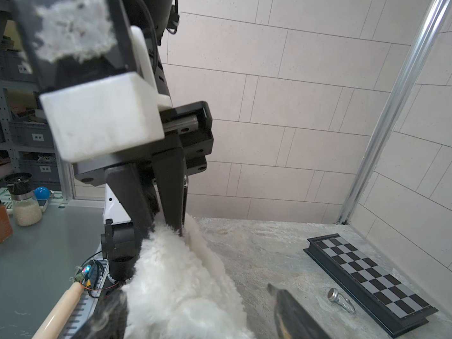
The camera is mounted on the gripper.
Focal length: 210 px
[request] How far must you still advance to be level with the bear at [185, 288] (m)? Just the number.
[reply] 0.013
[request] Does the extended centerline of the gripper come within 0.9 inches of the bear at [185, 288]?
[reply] Yes
